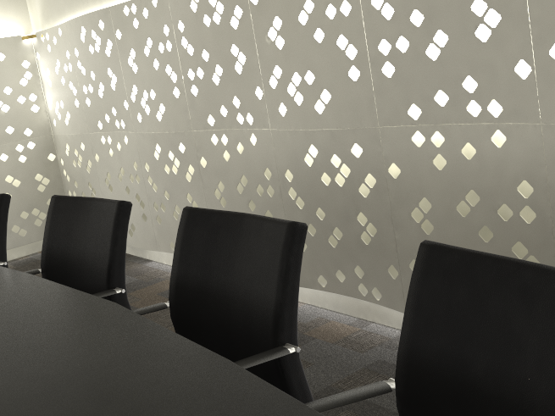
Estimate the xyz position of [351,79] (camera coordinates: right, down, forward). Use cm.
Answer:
(25, -43, 250)

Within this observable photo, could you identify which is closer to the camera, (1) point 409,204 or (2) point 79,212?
(2) point 79,212

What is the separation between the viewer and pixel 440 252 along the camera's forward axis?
111 cm

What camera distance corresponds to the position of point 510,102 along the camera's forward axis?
81.1 inches

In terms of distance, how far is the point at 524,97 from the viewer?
2.01 m

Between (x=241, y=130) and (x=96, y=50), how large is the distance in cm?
129

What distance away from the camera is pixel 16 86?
4662 mm

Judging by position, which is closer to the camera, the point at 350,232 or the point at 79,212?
the point at 79,212

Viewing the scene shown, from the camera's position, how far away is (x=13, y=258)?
4.88m

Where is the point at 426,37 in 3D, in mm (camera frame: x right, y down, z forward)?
(440, -503, 2215)

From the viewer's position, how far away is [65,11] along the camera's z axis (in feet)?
14.3

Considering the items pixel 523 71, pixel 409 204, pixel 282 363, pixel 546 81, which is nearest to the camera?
pixel 282 363

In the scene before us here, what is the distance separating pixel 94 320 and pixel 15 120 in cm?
368

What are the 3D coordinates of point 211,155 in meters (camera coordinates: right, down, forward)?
(-0.30, -0.24, 3.35)

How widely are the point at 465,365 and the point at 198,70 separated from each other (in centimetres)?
254

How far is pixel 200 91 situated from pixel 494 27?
1.56 m

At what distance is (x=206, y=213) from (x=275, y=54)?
1.29 m

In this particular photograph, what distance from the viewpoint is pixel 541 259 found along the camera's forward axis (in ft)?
6.92

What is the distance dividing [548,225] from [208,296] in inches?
39.3

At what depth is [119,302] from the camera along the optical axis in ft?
6.32

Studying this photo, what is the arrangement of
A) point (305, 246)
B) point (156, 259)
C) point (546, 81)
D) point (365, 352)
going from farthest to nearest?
point (156, 259) → point (305, 246) → point (365, 352) → point (546, 81)

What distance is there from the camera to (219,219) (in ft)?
5.29

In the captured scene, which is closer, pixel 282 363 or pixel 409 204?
pixel 282 363
